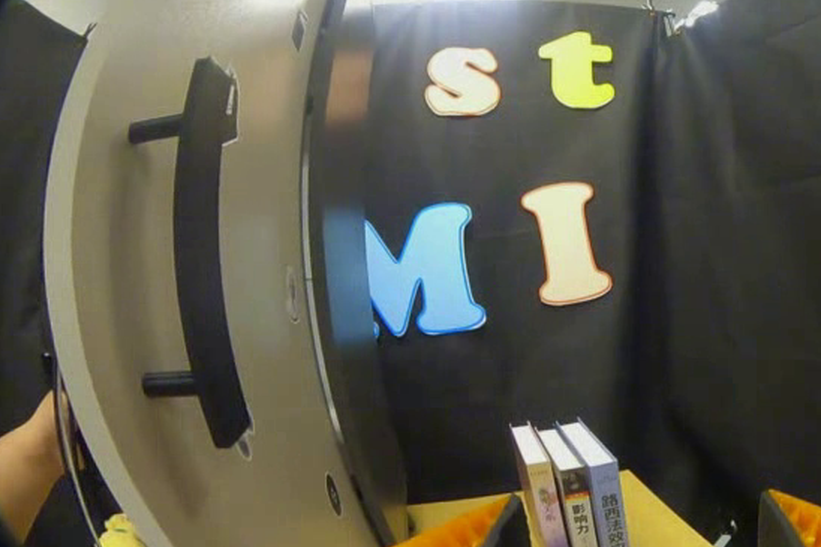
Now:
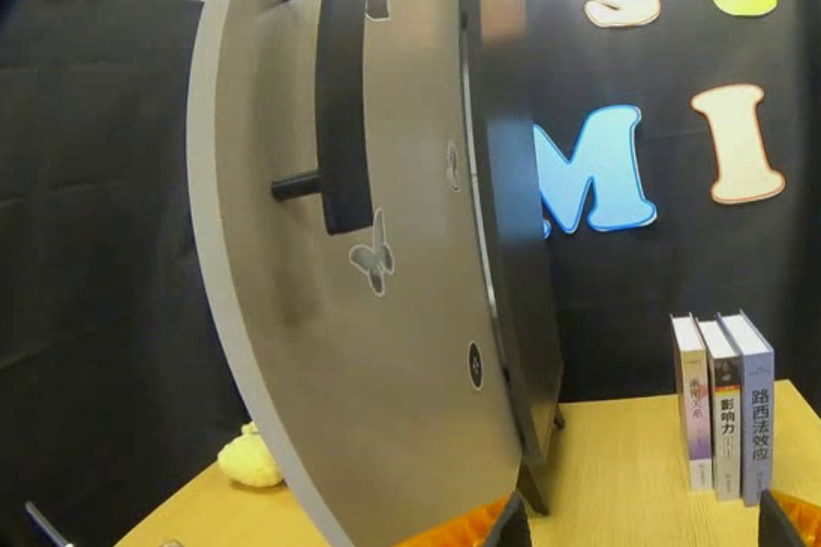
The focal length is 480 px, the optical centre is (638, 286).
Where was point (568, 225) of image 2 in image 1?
[397, 328]
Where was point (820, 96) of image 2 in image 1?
[648, 194]
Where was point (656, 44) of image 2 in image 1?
[492, 136]
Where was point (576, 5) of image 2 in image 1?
[417, 88]
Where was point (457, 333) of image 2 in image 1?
[314, 469]
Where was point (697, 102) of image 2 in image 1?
[527, 200]
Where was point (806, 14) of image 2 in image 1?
[642, 107]
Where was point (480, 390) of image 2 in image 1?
[341, 517]
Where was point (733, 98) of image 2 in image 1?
[562, 196]
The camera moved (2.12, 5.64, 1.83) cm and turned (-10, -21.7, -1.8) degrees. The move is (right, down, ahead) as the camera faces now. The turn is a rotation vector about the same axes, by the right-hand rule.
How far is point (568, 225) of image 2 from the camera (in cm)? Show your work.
Same point in image 1: (397, 328)
Lens distortion: too large to triangulate
Depth: about 97.2 cm
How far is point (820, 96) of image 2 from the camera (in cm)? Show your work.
Same point in image 1: (648, 194)
Lens distortion: too large to triangulate
Depth: about 93.7 cm
